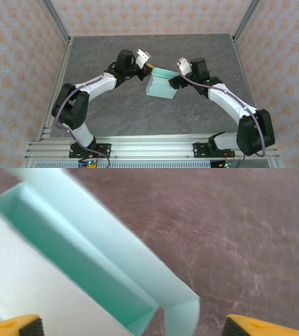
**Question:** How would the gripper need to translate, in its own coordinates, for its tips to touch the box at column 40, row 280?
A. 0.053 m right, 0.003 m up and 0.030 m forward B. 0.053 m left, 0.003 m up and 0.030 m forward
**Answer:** B

